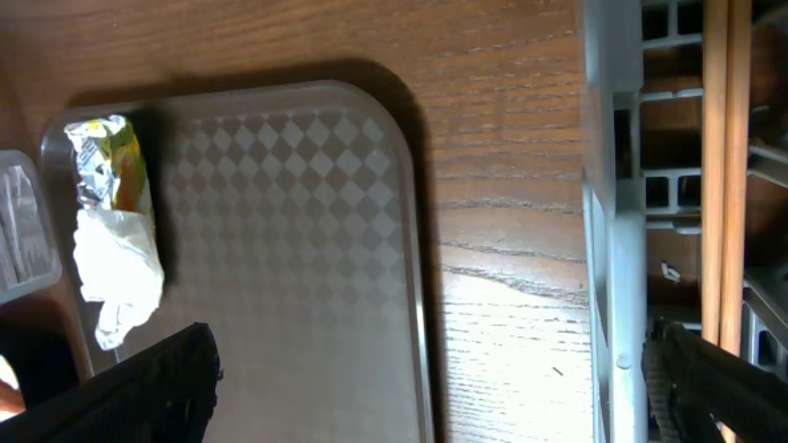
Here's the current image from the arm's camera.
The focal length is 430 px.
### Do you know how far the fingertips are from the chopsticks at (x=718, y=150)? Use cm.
13.4 centimetres

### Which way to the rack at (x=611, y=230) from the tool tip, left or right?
Right

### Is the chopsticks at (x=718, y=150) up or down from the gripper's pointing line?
Up

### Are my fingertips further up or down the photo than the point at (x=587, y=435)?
Up

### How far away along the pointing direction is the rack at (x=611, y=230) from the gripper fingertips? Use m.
0.021 metres

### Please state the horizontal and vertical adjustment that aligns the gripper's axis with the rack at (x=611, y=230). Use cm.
Right: 4.6 centimetres, then up: 2.1 centimetres

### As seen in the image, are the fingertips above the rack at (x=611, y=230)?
No

